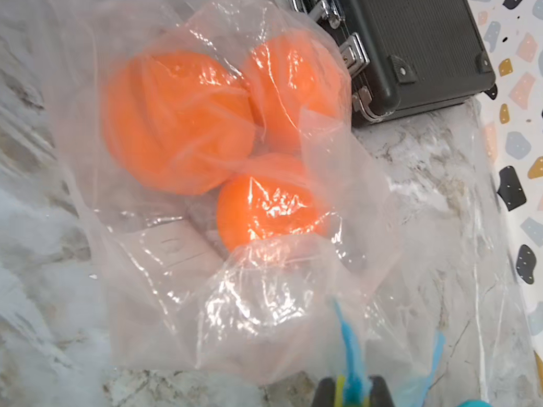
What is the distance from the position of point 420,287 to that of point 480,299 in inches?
3.88

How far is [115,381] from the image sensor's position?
216 millimetres

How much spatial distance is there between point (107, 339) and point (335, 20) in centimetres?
27.0

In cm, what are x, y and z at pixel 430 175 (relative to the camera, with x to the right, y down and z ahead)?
(18.0, -2.9, 36.7)

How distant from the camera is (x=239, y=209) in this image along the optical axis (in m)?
0.189

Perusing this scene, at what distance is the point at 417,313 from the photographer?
307mm

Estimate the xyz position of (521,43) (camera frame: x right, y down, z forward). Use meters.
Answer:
(0.343, -0.207, 0.415)

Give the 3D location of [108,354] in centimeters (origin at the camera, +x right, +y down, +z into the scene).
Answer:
(-8.4, 7.7, 21.8)

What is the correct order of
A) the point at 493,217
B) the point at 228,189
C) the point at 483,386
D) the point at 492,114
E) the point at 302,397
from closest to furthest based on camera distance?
1. the point at 228,189
2. the point at 302,397
3. the point at 483,386
4. the point at 493,217
5. the point at 492,114

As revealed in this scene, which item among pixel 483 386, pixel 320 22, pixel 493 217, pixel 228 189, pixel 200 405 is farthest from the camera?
pixel 493 217

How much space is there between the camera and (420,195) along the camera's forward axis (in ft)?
1.156

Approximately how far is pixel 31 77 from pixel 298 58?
152mm

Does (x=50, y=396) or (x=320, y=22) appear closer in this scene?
(x=50, y=396)

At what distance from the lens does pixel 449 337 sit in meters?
0.325

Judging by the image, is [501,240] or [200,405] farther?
[501,240]

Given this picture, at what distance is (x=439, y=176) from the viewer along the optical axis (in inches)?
14.71

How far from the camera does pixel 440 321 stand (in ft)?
1.065

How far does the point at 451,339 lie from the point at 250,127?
0.282m

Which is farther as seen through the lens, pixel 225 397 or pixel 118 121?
pixel 225 397

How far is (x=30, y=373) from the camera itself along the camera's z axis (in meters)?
0.205

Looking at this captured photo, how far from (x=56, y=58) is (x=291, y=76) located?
0.141 meters

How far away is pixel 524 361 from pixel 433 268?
0.180 m

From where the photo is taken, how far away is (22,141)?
8.90 inches
